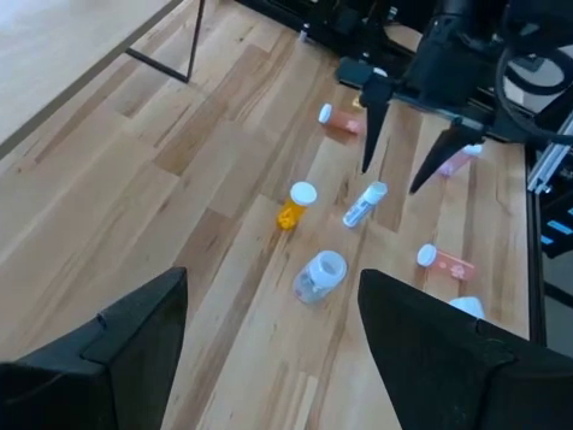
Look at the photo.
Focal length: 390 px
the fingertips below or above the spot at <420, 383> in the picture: above
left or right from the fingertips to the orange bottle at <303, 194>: right
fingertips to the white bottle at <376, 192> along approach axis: 30.4 centimeters
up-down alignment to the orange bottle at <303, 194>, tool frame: down 5.7 centimeters
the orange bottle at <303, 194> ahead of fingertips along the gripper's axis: 29.0 centimeters
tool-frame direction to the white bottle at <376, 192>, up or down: down
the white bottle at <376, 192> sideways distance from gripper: right 12.7 centimeters
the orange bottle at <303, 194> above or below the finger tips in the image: above
